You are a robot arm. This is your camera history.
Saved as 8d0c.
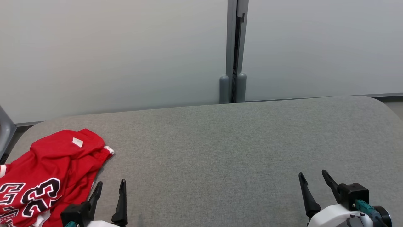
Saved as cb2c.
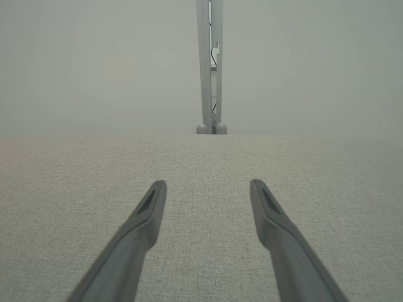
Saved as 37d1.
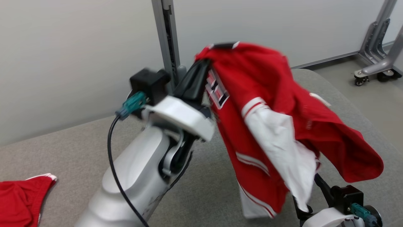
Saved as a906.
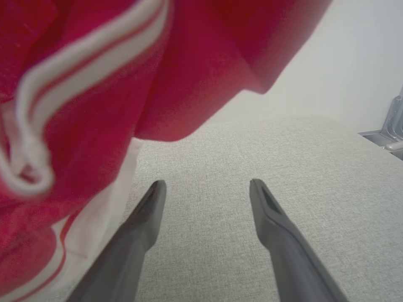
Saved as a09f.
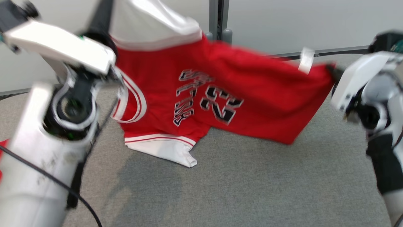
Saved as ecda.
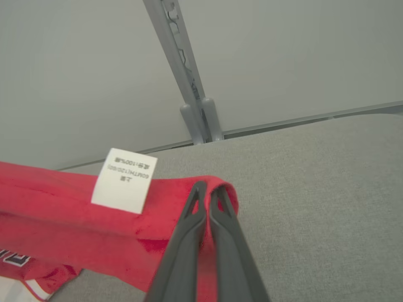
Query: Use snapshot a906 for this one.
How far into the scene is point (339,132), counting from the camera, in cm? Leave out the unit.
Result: 39.0
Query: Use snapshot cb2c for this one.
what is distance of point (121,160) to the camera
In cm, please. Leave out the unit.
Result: 33.9
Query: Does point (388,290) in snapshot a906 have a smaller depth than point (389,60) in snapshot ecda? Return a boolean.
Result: true
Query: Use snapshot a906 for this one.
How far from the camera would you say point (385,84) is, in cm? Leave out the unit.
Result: 81.3
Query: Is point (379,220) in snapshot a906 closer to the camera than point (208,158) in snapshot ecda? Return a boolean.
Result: true
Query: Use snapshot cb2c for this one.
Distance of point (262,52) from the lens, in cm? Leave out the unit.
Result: 62.9
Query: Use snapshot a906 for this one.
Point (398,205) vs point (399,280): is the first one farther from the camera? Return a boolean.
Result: true
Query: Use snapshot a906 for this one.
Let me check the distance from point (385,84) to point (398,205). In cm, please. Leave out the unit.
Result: 85.1
